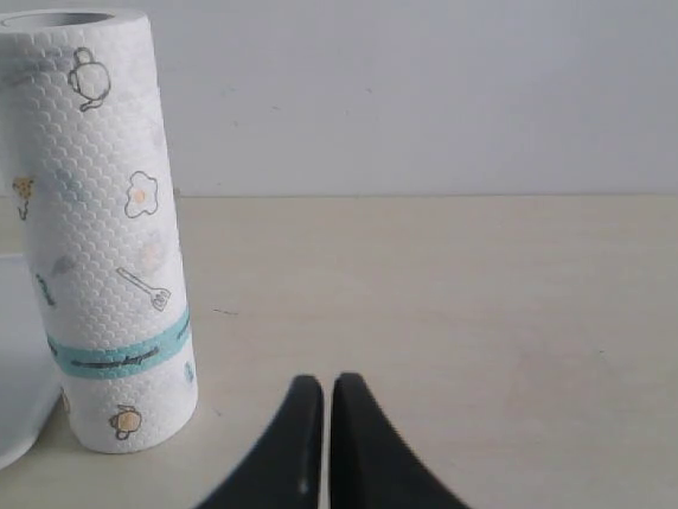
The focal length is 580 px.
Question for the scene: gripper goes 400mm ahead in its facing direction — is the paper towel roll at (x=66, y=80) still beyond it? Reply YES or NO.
NO
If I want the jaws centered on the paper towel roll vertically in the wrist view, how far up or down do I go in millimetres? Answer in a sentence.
Relative to where the jaws point in the wrist view, the paper towel roll is 55mm up.
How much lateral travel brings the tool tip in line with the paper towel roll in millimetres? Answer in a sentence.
The horizontal offset in the image from the tool tip to the paper towel roll is 115mm left.
